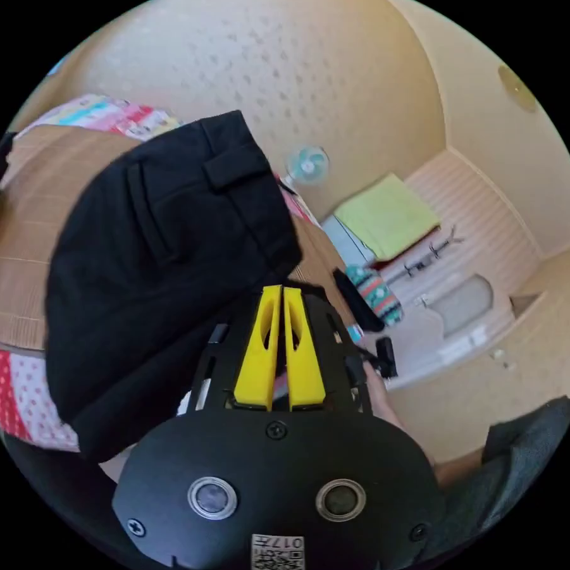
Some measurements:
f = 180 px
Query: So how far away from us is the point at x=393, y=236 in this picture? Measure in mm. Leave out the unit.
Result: 1813
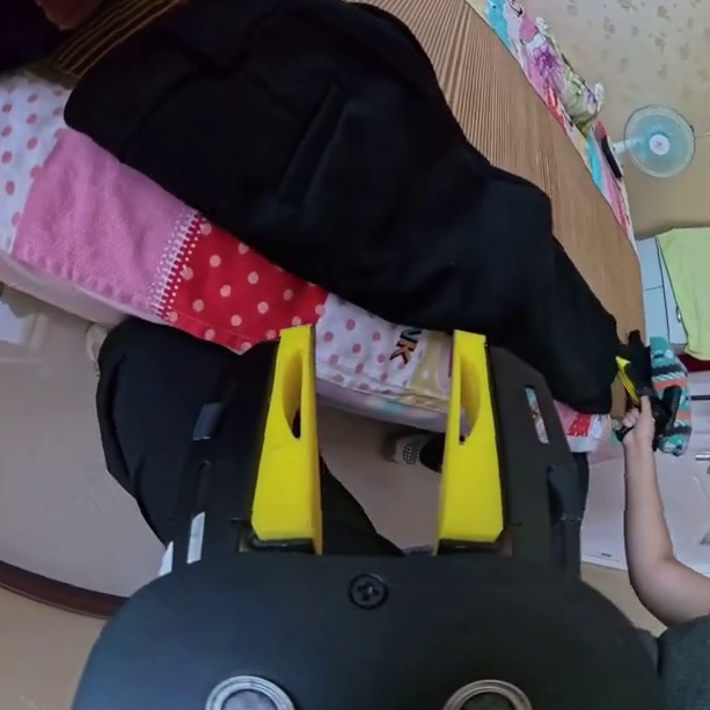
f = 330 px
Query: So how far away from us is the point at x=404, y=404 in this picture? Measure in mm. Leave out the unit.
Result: 327
